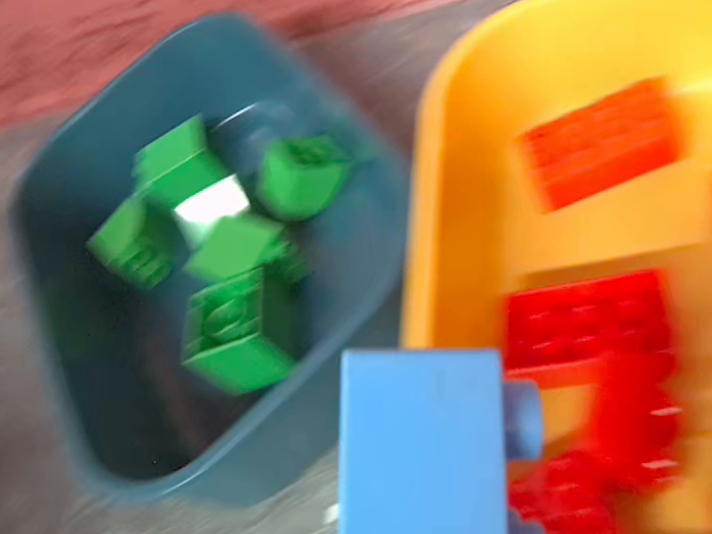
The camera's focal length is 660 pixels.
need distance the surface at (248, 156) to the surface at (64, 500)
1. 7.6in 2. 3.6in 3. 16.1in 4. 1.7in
1. 7.6in
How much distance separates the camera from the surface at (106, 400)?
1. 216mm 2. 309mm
2. 309mm
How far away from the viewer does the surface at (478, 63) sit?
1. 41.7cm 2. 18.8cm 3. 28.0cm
3. 28.0cm
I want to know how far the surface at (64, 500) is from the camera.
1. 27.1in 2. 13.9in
2. 13.9in
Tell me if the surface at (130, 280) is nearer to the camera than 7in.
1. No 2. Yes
1. No
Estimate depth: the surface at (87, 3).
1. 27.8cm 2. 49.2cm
2. 49.2cm
